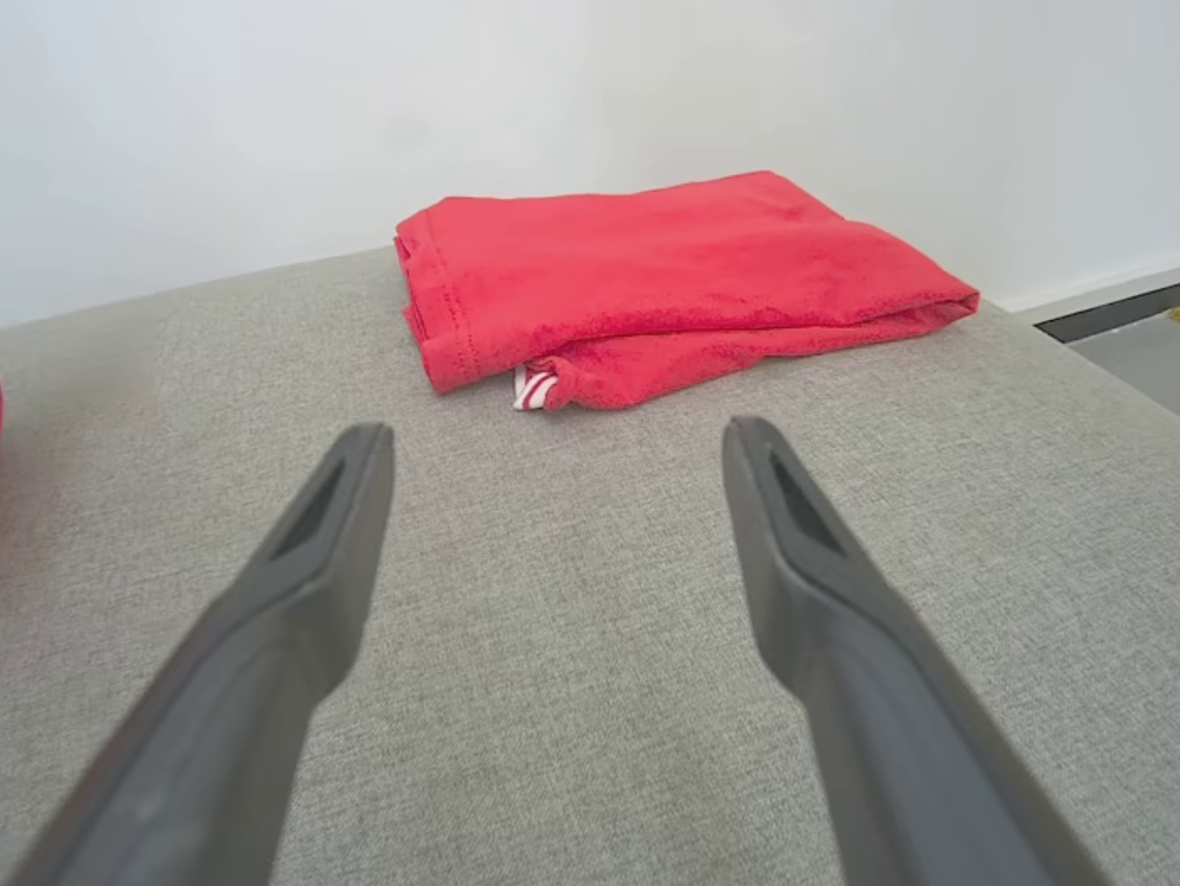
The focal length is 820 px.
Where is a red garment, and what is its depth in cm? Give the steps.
Position in the image: (633, 295)
Edges: (407, 313), (940, 268)
Size in the image = sqrt((940 - 407)**2 + (313 - 268)**2) = 535 px
Actual size ~ 21.3 cm
Distance = focal length * actual size / size in the image = 820 * 21.3 / 535 = 32.6 cm
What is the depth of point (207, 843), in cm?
6.1
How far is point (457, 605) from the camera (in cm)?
22.4
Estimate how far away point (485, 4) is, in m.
0.551
